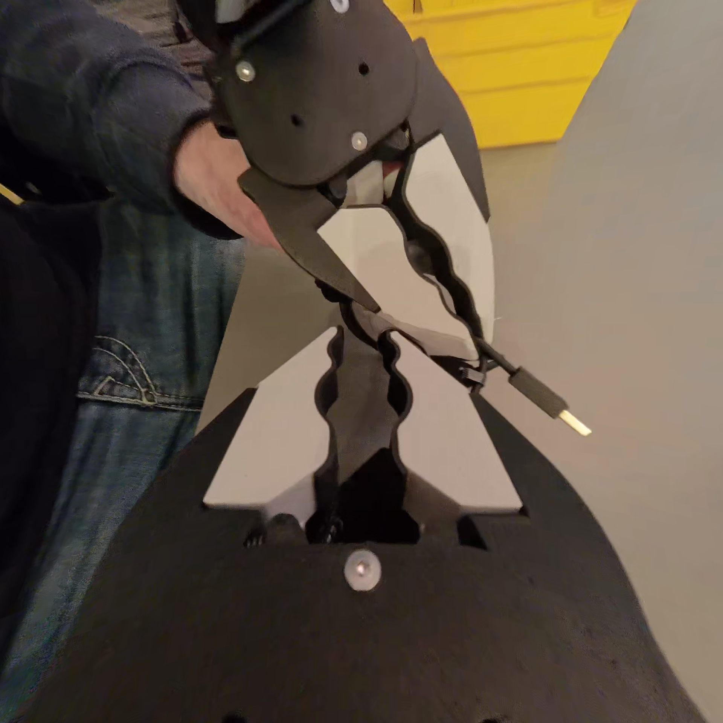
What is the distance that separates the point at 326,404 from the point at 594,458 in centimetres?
15.7

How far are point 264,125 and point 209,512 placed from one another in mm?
122

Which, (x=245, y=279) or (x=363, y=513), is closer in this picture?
(x=363, y=513)

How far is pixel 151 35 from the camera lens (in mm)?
2660

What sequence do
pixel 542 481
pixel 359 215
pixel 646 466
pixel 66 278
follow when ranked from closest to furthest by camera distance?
pixel 542 481, pixel 359 215, pixel 646 466, pixel 66 278

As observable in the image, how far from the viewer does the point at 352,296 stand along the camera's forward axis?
125 mm

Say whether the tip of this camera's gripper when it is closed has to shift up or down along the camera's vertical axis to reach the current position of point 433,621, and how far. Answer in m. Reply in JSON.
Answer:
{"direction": "down", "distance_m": 0.053}

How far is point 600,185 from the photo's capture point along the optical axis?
266 mm

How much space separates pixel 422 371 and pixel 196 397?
0.217 m

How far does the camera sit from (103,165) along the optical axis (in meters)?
0.184

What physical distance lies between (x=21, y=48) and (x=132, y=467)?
250mm

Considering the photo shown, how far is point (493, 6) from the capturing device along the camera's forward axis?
0.212 metres

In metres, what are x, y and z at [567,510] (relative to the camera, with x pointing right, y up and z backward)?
(0.042, -0.031, -0.062)

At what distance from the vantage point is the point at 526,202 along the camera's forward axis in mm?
265

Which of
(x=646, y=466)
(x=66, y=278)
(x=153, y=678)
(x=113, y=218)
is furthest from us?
(x=113, y=218)

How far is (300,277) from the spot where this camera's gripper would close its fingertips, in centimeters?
12.2

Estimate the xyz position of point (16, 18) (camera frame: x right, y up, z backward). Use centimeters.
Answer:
(-18.3, 18.2, -16.1)

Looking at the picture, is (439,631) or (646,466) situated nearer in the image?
(439,631)

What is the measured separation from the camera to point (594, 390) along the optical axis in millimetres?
182

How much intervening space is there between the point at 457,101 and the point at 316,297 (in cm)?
14.9

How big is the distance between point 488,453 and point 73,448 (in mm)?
257

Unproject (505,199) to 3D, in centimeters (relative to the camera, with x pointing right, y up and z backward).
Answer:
(12.8, 14.4, -27.0)

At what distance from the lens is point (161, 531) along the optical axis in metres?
0.058

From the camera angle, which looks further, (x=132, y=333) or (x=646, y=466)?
(x=132, y=333)

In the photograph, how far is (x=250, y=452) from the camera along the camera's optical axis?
7.4 cm

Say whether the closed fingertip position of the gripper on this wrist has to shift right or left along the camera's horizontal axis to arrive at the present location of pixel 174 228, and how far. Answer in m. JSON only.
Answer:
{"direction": "left", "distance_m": 0.174}

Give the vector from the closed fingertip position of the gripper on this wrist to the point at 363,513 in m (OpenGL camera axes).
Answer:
(0.001, -0.097, -0.010)
